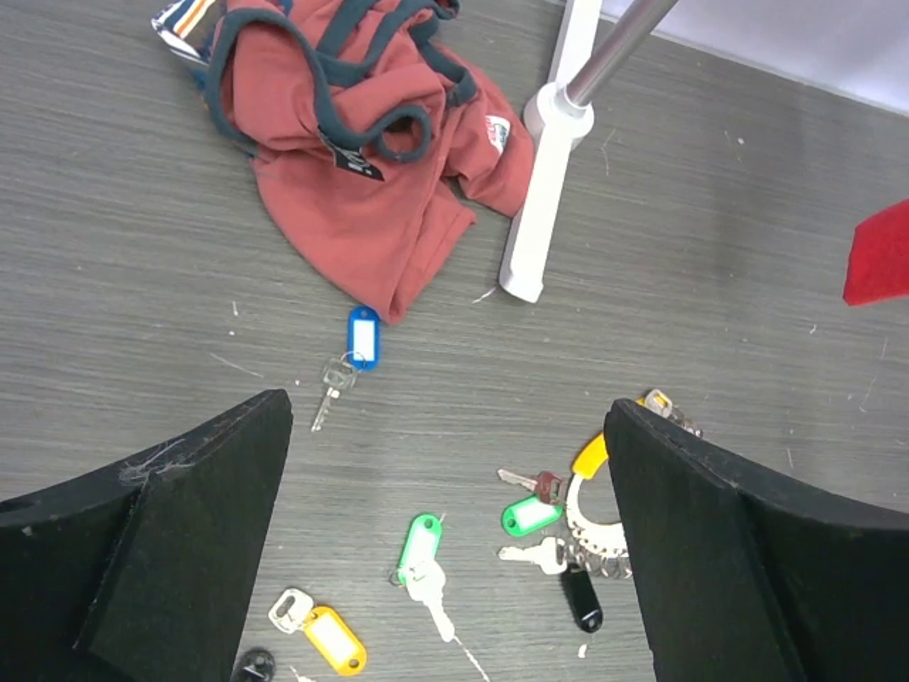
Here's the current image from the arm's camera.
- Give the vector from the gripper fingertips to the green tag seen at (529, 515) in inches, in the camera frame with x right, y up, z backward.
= [2.2, -4.2, -10.0]
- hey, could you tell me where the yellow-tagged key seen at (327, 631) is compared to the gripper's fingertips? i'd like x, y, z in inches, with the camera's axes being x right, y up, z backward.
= [-3.0, -6.3, -7.5]
